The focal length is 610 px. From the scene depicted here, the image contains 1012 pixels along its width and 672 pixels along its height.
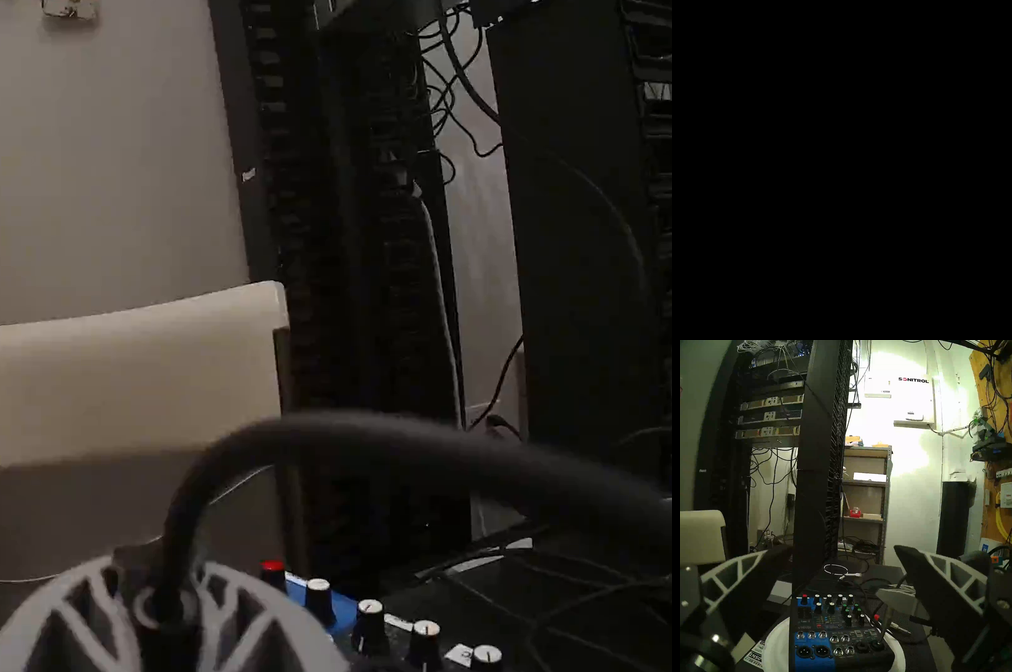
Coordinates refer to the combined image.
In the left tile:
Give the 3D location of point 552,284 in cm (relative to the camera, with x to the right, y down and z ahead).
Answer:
(18.6, -4.5, 56.2)

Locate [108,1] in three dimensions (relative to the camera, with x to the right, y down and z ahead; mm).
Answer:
(-386, -617, 1036)

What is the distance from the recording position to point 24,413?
2.473 ft

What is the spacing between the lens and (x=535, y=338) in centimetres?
58.9

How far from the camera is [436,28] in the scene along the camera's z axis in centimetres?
120.9

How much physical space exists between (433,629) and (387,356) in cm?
94.1

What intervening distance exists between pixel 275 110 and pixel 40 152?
41.1 centimetres

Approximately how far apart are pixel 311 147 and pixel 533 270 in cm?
58.9

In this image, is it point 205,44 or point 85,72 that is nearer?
point 85,72

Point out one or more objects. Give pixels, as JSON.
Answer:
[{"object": "aux cable", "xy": [495, 470]}]

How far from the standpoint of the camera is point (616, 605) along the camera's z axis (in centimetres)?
34.0

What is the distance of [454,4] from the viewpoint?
1.01m

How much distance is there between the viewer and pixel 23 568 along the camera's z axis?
37.98 inches

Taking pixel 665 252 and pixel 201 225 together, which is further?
pixel 201 225

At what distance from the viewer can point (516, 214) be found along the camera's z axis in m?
0.59

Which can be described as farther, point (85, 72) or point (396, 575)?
point (396, 575)

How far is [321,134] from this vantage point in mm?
1069

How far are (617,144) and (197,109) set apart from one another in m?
0.84
